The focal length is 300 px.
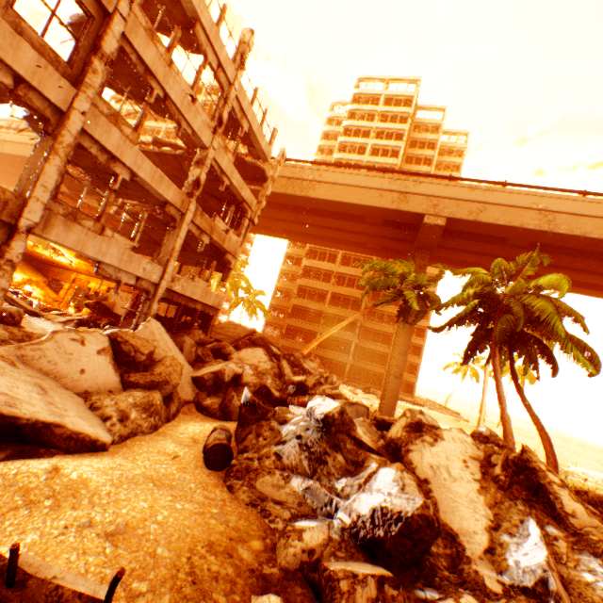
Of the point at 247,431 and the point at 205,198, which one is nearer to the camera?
the point at 247,431

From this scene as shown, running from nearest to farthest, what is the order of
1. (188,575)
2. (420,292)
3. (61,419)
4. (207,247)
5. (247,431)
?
(188,575) < (61,419) < (247,431) < (207,247) < (420,292)

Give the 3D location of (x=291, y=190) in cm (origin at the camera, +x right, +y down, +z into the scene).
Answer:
(-90, -1012, 2756)

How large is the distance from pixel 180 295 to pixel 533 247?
2816 centimetres

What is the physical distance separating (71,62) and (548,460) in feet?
78.1

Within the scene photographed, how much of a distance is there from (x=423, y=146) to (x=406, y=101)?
788 cm

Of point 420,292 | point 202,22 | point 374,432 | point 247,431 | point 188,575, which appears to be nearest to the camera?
point 188,575

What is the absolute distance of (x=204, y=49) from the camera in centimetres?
1132

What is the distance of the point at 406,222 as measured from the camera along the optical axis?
2822 centimetres

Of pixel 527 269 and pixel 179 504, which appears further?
pixel 527 269

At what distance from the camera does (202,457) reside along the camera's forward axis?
19.5ft

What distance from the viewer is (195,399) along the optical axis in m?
9.20

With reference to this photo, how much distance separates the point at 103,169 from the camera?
10289 mm

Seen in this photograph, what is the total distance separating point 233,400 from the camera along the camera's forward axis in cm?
855

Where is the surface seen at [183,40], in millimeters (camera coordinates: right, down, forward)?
(-4636, -10213, 11820)

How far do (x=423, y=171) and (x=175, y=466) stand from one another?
54.5 m

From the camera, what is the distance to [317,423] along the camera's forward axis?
6.23 m

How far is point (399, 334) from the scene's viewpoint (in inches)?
1040

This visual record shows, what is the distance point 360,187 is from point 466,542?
83.1 feet

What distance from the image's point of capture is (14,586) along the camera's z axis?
1514mm

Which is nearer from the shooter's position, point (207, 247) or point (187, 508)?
point (187, 508)

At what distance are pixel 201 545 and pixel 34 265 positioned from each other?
2397 centimetres

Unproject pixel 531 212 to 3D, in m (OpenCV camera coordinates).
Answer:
(17.25, -6.67, 22.58)
